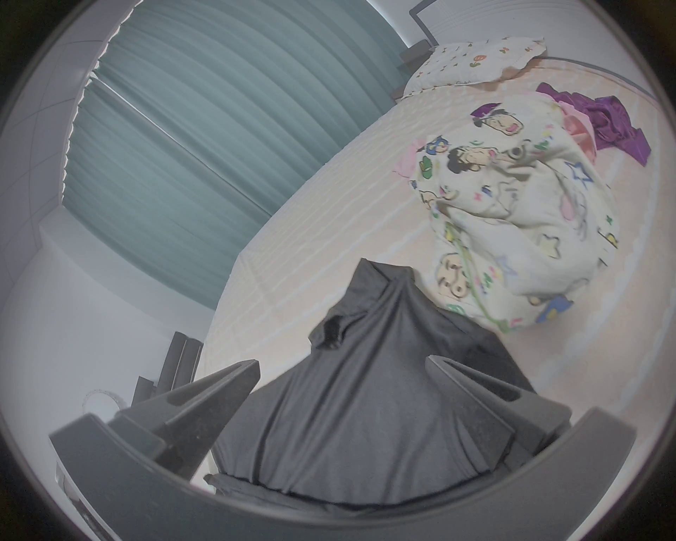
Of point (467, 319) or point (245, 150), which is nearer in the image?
point (467, 319)

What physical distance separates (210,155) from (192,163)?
7.94 inches

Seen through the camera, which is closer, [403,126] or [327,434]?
[327,434]

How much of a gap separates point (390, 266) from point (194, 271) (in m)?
2.397

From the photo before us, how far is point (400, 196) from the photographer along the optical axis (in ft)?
1.085

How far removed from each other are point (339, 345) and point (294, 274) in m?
0.267

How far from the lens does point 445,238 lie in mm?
152

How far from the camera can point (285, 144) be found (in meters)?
1.156

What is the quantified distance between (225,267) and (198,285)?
0.559 meters

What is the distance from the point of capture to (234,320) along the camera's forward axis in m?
0.604

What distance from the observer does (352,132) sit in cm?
116.7

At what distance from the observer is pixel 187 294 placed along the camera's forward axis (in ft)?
6.705

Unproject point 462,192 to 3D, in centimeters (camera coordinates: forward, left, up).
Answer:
(13.0, -10.6, 6.7)

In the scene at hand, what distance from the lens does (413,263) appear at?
232 mm

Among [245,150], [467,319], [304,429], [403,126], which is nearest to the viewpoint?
[467,319]

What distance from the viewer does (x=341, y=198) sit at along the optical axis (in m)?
0.520

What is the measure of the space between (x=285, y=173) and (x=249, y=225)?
0.604 m

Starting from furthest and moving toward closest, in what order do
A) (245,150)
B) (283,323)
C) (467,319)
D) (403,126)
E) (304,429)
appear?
(245,150)
(403,126)
(283,323)
(304,429)
(467,319)

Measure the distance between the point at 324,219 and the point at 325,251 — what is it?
0.495 ft

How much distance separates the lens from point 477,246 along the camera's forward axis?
0.127 metres

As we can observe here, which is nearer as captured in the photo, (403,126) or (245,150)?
(403,126)

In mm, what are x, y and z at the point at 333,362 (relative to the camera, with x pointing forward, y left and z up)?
(222, 5, -119)

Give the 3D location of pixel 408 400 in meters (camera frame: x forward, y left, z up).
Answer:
(0.149, -0.069, -0.127)
